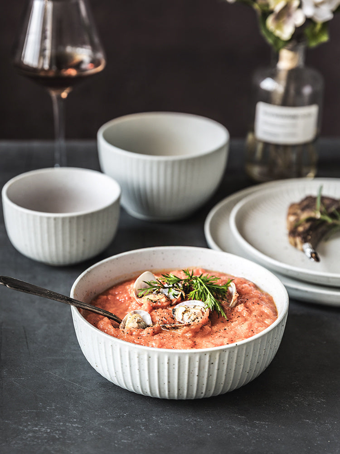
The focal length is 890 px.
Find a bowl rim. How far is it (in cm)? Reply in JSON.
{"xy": [180, 351], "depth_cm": 61.9}
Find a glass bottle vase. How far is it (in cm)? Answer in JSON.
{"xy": [285, 118], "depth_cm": 95.0}
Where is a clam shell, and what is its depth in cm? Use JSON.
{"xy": [189, 311], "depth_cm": 67.6}
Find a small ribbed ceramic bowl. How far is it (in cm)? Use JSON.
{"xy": [176, 362], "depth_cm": 62.2}
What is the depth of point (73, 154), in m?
1.092
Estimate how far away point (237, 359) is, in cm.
63.3
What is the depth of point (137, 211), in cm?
92.5
